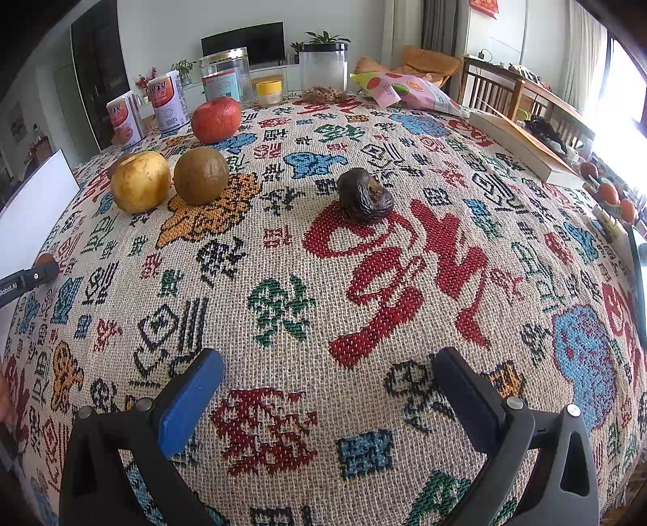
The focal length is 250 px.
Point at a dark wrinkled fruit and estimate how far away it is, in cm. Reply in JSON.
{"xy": [364, 200], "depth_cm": 14.3}
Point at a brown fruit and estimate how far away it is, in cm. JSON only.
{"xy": [201, 176], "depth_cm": 15.8}
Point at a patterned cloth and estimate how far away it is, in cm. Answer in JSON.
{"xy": [328, 422], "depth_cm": 9.1}
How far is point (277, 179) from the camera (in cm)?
19.9
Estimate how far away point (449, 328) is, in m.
0.12
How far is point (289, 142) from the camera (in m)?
0.24
